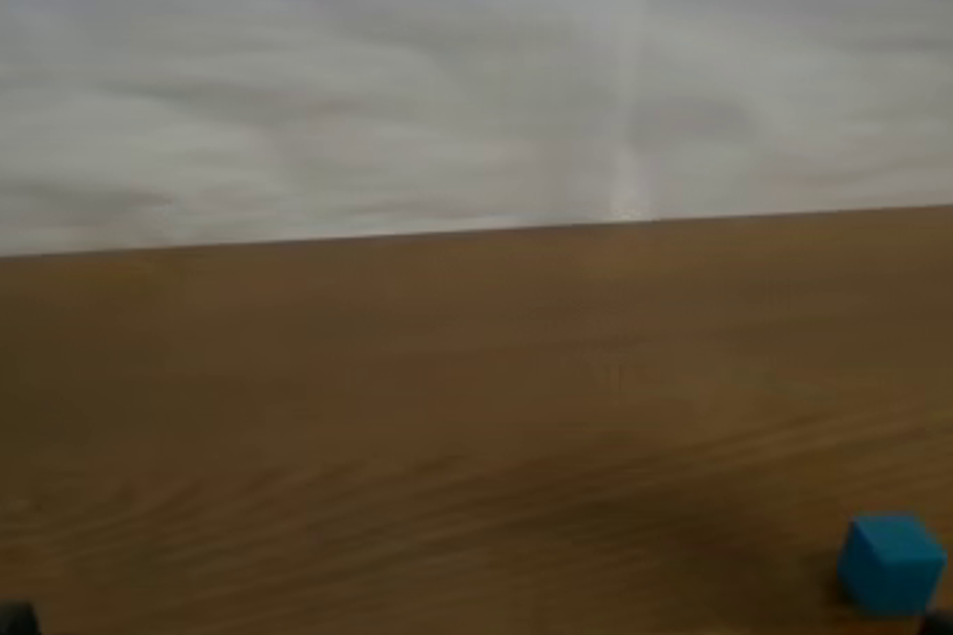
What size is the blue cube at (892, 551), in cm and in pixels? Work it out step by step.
True size ≈ 3.9 cm
Edges: (892, 514), (892, 614)
Apparent size = 614 − 514 = 100 px
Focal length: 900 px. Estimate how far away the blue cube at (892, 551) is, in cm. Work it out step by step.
Depth = focal length × true size / apparent size = 900 × 3.9 / 100 = 35.1 cm
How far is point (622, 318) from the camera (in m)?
0.552
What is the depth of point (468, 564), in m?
0.363
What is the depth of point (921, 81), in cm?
67.5
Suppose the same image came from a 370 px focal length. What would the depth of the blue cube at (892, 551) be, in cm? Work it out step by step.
Depth = focal length × true size / apparent size = 370 × 3.9 / 100 = 14.4 cm
